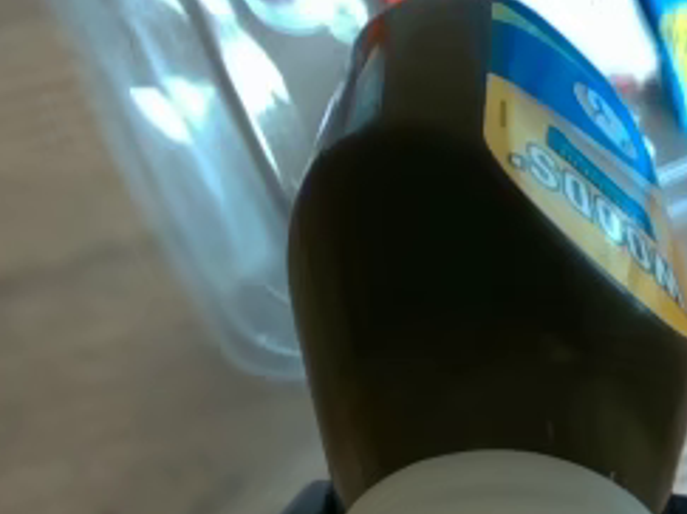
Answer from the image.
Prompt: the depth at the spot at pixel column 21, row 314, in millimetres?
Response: 334 mm.

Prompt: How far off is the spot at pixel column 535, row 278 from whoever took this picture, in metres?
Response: 0.087 m.

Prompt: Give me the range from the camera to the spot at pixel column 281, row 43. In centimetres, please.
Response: 31.2 cm.

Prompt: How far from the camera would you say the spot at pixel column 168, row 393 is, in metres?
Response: 0.337 m.

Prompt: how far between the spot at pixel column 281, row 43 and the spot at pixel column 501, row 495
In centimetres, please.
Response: 25.7 cm.

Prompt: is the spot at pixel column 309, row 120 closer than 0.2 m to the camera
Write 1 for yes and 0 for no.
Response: 0

